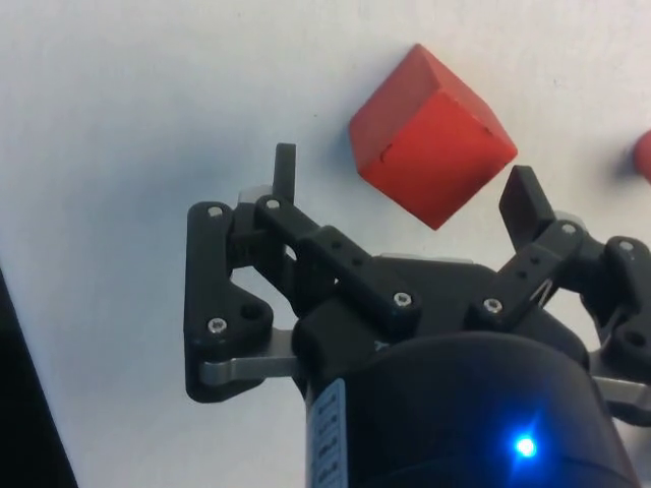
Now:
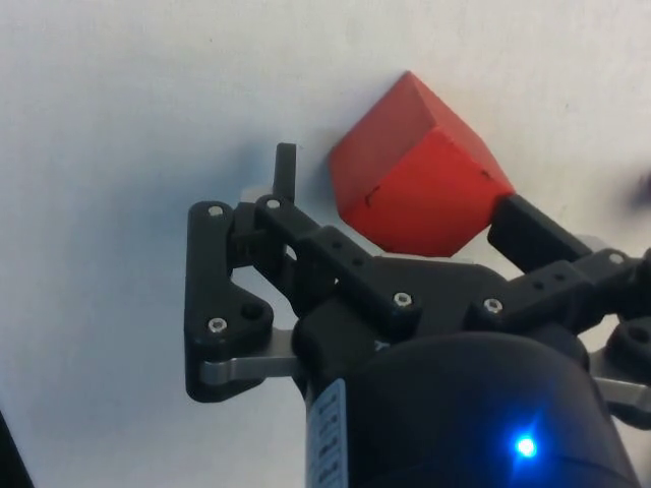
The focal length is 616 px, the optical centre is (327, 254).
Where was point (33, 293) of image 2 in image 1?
[72, 245]
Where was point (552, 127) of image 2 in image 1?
[542, 101]
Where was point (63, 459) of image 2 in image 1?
[90, 407]
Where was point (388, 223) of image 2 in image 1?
[394, 176]
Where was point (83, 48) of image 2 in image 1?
[130, 20]
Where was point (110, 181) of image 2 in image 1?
[146, 142]
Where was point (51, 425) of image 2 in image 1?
[80, 374]
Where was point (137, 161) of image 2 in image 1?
[172, 124]
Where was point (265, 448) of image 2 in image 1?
[276, 402]
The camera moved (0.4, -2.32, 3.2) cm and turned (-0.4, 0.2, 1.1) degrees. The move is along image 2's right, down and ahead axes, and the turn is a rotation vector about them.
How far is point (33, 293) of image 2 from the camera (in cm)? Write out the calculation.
Same point in image 1: (72, 245)
Lens distortion: small
With the camera's turn undone = (72, 245) rotated by (0.4, -0.2, -1.1) degrees = (69, 246)
Disparity in y = 246 - 293 = -47 px
Pixels from centre = 246 - 254 = -8 px
Depth = (focal length * move down - pixels from centre * move ahead) / disparity = (616 * (-2.32) - (-8) * 3.2) / (-47) = (-1429.12 - (-25.6)) / (-47) = -1403.52 / (-47) = 29.9 cm
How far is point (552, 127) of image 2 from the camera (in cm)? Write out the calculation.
Same point in image 1: (542, 101)
Lens distortion: small
With the camera's turn undone = (542, 101) rotated by (0.4, -0.2, -1.1) degrees = (537, 93)
Disparity in y = 93 - 127 = -34 px
Pixels from centre = 93 - 254 = -161 px
Depth = (focal length * move down - pixels from centre * move ahead) / disparity = (616 * (-2.32) - (-161) * 3.2) / (-34) = (-1429.12 - (-515.2)) / (-34) = -913.92 / (-34) = 26.9 cm
